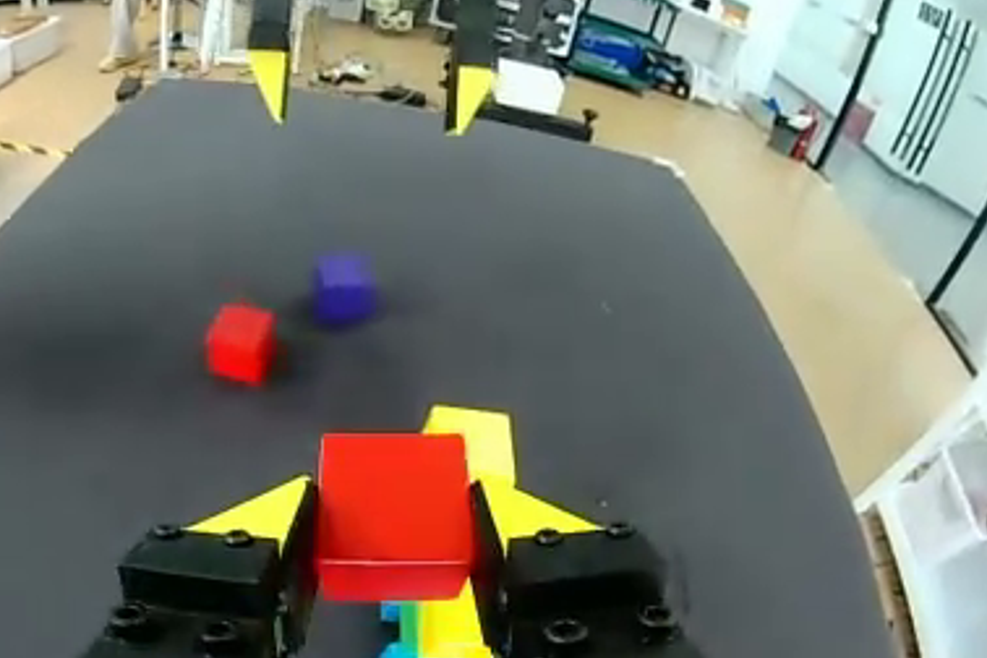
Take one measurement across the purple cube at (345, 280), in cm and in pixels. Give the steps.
Physical size ≈ 4.4 cm
Edges: (343, 254), (348, 321)
Size in pixels = sqrt((348 - 343)^2 + (321 - 254)^2) = 67 px
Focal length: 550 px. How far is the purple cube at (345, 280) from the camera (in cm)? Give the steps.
Depth = focal length * physical size / size in pixels = 550 * 4.4 / 67 = 36.1 cm
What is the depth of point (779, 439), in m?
0.336
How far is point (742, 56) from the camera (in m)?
3.874
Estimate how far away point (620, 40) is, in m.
3.630
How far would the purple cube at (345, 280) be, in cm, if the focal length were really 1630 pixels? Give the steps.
Depth = focal length * physical size / size in pixels = 1630 * 4.4 / 67 = 107.0 cm
